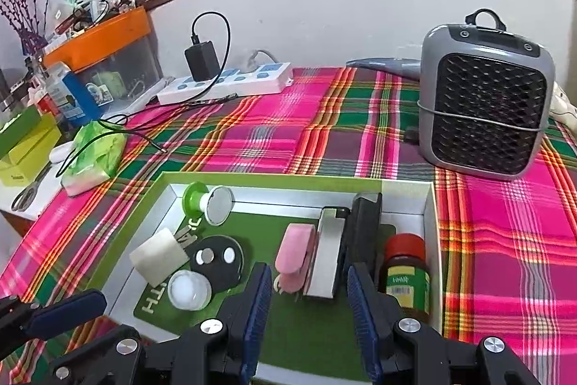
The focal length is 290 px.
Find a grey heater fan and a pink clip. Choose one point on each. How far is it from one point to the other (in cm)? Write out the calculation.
Grey heater fan: at (486, 83), depth ≈ 16.9 cm
Pink clip: at (299, 241), depth ≈ 18.6 cm
Difference in the image plane ≈ 17.7 cm
Depth difference = 18.6 - 16.9 = 1.7 cm
Straight-line distance = sqrt(difference in the image plane^2 + depth difference^2) = sqrt(17.7^2 + 1.7^2) = 17.8 cm
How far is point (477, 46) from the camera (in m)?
0.16
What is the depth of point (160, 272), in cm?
19.3
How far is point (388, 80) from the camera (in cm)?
40.0
